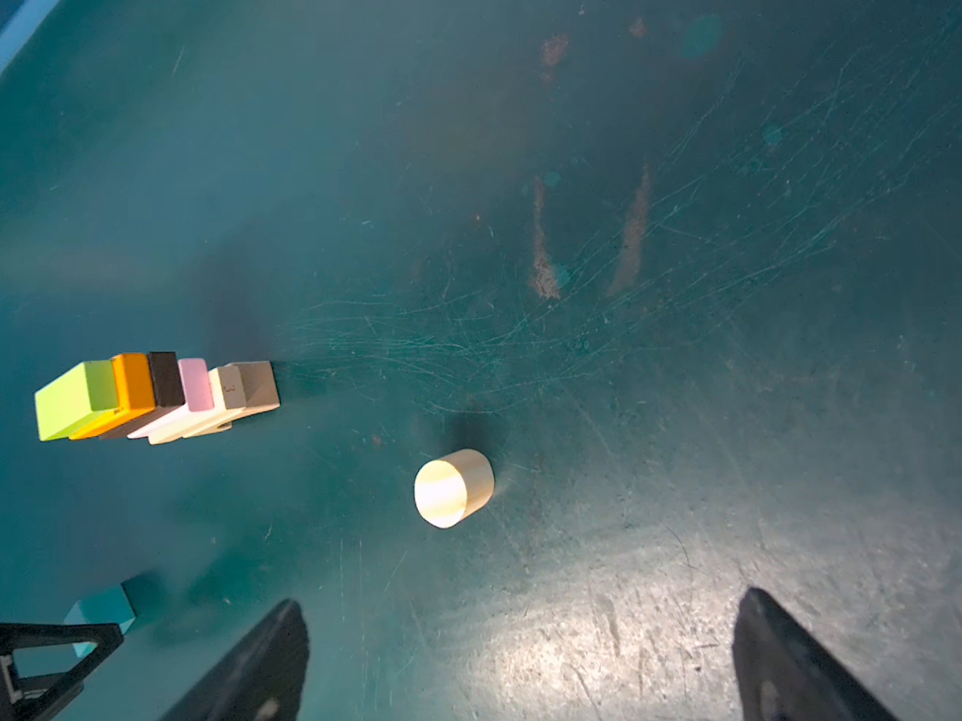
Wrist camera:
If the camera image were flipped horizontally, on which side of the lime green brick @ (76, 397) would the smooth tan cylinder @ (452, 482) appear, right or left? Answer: left
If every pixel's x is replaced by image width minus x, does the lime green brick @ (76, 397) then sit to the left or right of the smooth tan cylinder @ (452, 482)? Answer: right
